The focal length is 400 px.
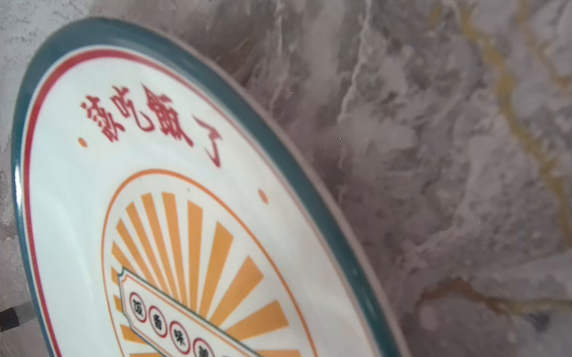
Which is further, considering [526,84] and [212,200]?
[212,200]

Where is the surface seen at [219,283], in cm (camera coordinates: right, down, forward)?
(-2.0, 3.1, 12.2)

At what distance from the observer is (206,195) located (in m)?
0.113

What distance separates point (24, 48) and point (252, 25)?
0.150 meters

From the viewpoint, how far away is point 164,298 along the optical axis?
146mm

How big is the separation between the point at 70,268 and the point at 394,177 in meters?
0.157

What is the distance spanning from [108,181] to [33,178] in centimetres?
4.7

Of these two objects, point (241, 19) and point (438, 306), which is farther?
point (241, 19)

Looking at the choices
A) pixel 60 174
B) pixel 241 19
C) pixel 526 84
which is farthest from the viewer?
pixel 60 174

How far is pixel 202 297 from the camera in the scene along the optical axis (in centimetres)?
12.9

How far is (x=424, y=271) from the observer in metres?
0.083

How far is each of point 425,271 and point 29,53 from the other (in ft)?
0.651

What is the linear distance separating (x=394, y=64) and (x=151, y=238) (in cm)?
9.8

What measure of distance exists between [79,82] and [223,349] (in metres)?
0.089

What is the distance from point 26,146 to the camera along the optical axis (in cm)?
15.9

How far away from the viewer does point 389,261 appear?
0.289ft

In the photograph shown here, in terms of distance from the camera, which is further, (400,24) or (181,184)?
(181,184)

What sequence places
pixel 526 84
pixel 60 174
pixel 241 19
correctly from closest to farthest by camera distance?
pixel 526 84
pixel 241 19
pixel 60 174

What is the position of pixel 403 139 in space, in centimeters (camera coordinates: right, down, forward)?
(2.4, -0.7, 8.2)

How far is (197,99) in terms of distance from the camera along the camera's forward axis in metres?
0.092

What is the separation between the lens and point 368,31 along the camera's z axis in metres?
0.083

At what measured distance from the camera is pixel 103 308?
174 mm

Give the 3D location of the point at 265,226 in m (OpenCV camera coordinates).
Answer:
(-0.005, 0.012, 0.099)
